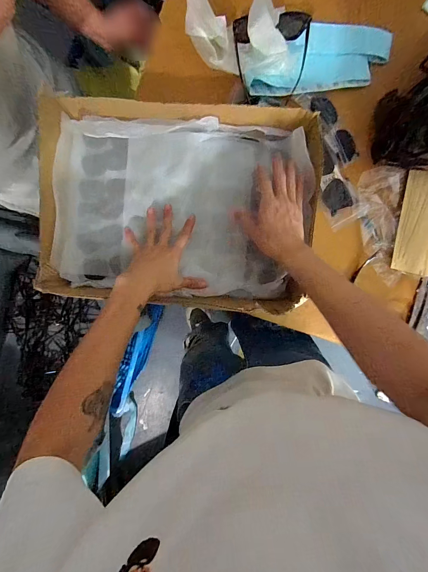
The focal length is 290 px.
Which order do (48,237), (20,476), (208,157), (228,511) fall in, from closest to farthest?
(228,511) → (20,476) → (48,237) → (208,157)

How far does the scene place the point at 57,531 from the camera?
0.793ft

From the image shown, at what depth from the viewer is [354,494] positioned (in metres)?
0.21

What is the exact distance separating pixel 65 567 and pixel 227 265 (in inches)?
17.13

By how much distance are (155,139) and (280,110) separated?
21.7 centimetres

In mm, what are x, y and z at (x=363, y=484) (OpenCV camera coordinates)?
(114, 151, 218)

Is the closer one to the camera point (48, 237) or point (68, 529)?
point (68, 529)

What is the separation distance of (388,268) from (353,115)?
31.8 cm

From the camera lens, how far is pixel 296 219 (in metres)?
0.45

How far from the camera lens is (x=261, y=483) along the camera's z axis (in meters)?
0.26

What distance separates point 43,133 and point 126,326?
13.18 inches

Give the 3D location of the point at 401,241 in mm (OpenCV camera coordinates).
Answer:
(372, -89, 567)

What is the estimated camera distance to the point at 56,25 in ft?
2.61

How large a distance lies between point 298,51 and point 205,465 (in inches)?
26.63

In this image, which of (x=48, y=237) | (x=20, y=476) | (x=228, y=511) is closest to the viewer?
(x=228, y=511)

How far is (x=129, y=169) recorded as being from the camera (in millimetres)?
524

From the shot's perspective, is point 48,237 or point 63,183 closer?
point 48,237

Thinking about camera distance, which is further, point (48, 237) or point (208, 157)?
point (208, 157)

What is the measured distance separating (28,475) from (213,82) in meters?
0.68

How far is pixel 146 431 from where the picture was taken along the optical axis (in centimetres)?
134.6

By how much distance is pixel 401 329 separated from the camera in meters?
0.34

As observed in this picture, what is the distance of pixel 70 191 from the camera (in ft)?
1.75

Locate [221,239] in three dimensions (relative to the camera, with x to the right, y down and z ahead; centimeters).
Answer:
(1.4, -8.7, 54.3)
